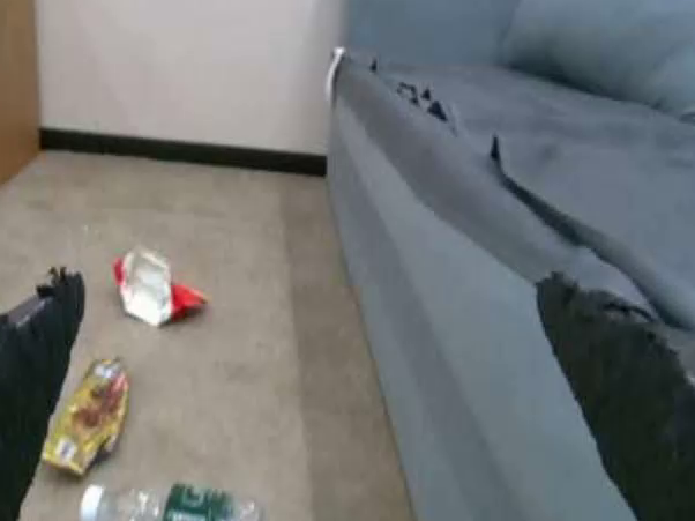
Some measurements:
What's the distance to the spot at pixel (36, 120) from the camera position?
57.0 in
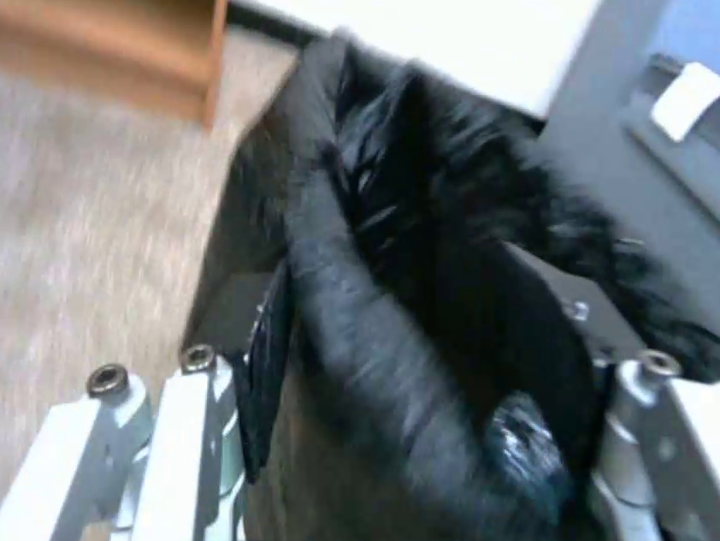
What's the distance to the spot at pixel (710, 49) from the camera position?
34.5 in
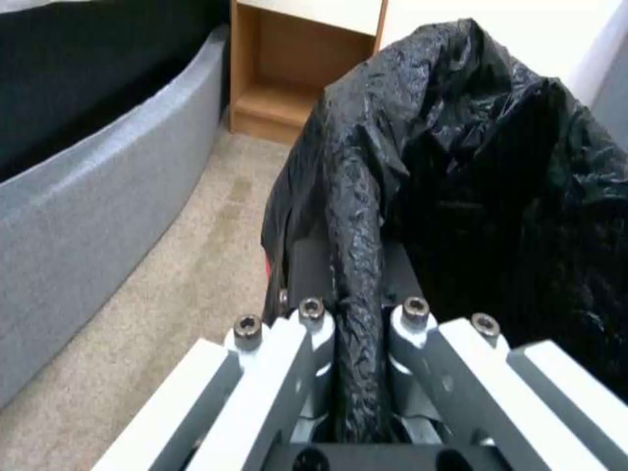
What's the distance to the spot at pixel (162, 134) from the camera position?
22.4 in
